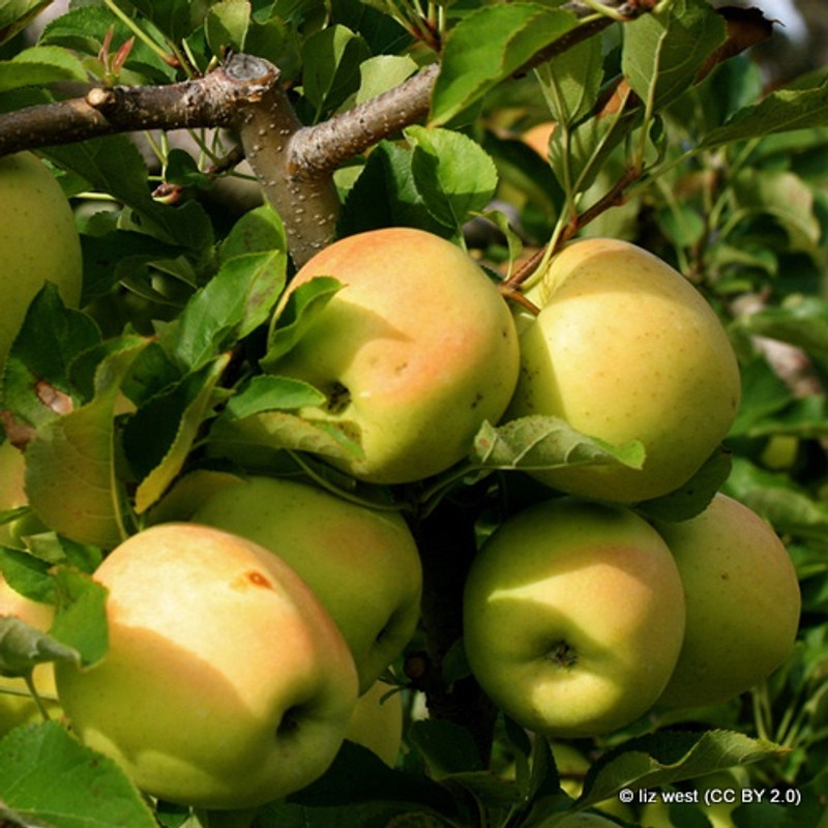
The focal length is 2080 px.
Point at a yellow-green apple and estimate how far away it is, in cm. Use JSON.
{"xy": [212, 671], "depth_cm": 55.1}
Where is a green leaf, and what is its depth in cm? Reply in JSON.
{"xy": [82, 461], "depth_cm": 60.0}
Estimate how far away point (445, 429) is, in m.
0.625
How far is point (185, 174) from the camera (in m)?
0.734
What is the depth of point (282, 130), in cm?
68.4
